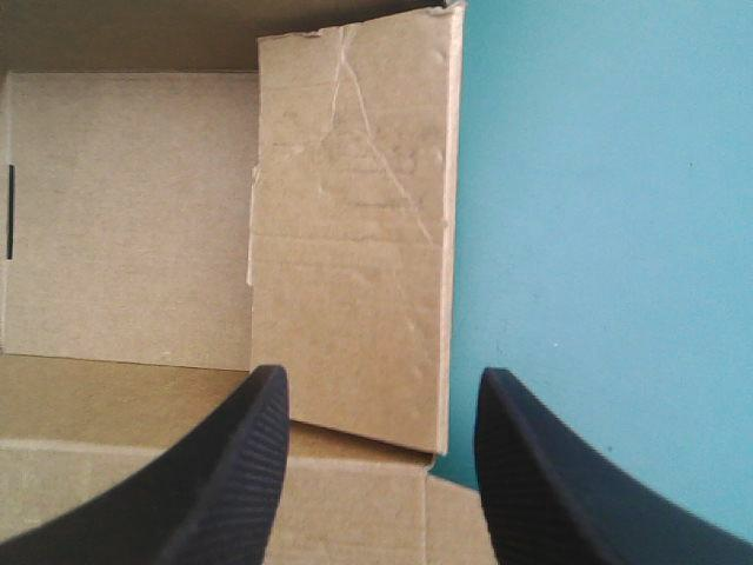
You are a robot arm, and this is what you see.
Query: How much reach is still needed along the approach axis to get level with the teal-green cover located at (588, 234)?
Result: Something like 22.2 centimeters.
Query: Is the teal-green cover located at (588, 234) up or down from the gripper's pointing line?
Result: Go down.
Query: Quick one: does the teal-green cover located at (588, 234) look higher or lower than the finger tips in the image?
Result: The teal-green cover located at (588, 234) is higher in the image.
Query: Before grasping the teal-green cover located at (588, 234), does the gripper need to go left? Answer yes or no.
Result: No.
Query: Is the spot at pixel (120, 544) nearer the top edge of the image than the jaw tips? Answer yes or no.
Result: No.
